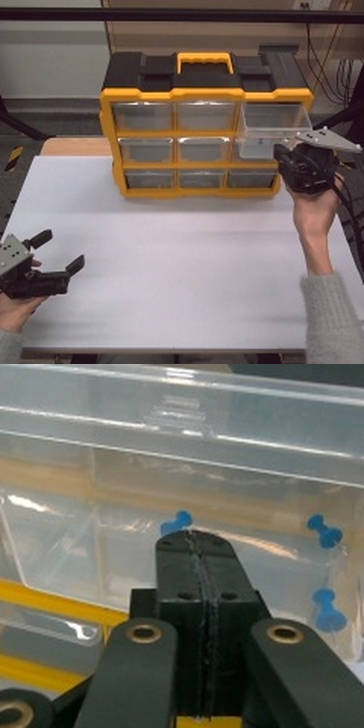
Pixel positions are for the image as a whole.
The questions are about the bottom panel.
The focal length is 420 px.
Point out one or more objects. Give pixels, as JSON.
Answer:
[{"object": "clear drawer", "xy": [229, 434]}]

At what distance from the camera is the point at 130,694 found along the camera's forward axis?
5.9 cm

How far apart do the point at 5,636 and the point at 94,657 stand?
0.076 m

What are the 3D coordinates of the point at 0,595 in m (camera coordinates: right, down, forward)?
(-0.119, 0.032, 0.268)

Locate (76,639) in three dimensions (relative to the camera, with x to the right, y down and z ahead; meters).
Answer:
(-0.070, 0.062, 0.273)

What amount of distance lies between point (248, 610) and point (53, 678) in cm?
28.3

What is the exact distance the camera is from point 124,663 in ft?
0.214

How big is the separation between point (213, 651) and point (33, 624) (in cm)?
22.0

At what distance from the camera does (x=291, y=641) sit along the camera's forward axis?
7.3 cm

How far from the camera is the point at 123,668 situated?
0.210ft

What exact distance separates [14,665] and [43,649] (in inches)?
1.41

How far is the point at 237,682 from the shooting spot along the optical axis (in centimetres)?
8.7

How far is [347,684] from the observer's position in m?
0.063

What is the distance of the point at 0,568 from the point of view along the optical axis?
26.3 centimetres

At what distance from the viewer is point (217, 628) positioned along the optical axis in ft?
0.274
